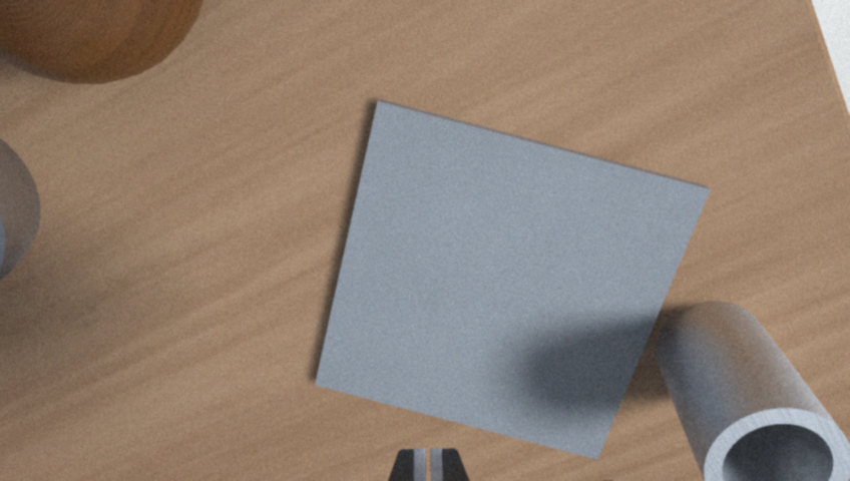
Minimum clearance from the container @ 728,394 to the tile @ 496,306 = 0.4 cm
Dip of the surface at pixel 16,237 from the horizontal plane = 85 deg
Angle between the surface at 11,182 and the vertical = 8 deg
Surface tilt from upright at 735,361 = 0 deg
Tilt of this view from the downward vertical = 22 deg
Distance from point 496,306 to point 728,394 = 7.3 cm
